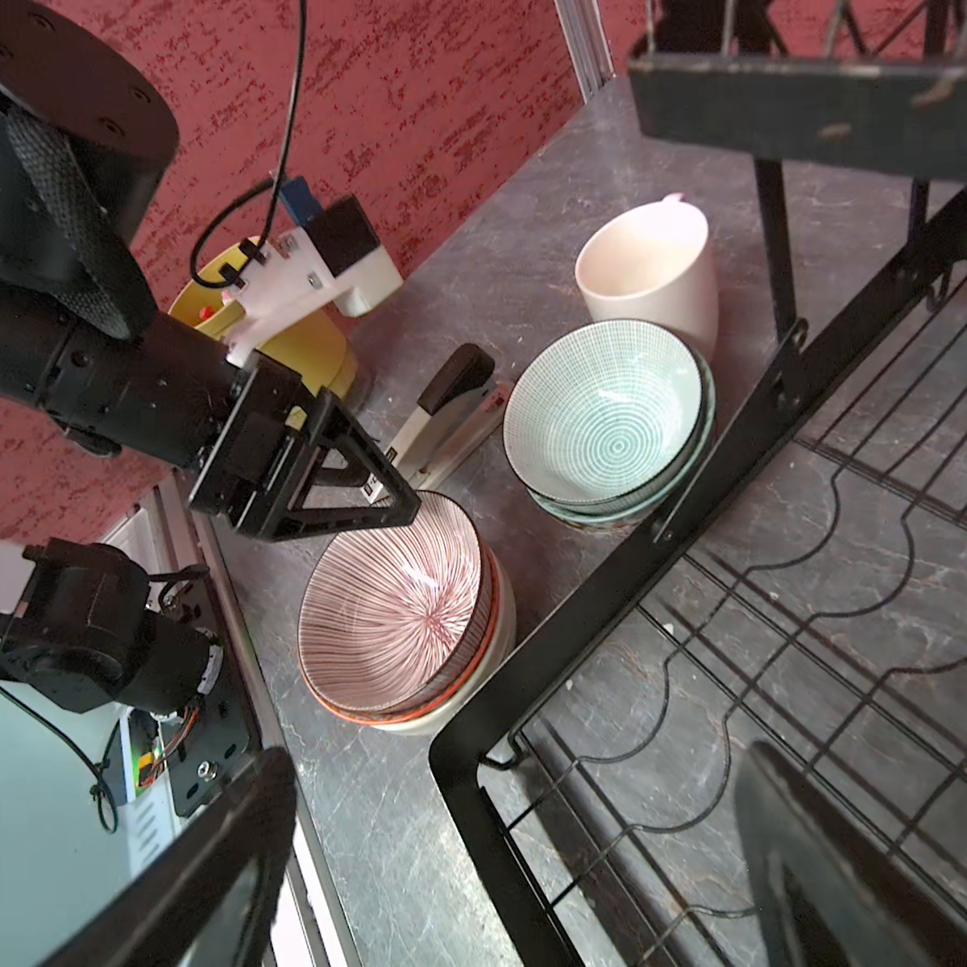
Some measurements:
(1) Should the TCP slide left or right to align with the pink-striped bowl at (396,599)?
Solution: I'd say left.
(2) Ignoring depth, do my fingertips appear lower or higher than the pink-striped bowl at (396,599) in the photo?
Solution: The fingertips are lower in the photo.
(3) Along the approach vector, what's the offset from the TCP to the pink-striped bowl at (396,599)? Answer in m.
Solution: Around 0.204 m forward.
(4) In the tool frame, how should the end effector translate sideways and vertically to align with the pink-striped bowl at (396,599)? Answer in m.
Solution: Move the gripper 0.065 m left and 0.129 m down.
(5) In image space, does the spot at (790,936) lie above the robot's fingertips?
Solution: No.
